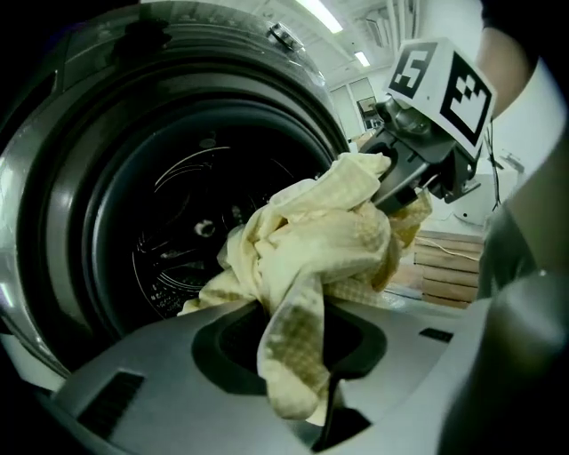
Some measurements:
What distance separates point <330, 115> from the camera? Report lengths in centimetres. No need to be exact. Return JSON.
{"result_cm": 17}
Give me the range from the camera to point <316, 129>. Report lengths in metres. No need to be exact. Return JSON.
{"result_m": 0.17}
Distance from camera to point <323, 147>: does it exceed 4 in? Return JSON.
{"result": true}
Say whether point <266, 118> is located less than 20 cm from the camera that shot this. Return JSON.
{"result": true}
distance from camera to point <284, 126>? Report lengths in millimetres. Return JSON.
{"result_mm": 127}
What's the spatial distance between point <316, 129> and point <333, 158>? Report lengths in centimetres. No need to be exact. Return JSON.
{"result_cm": 6}
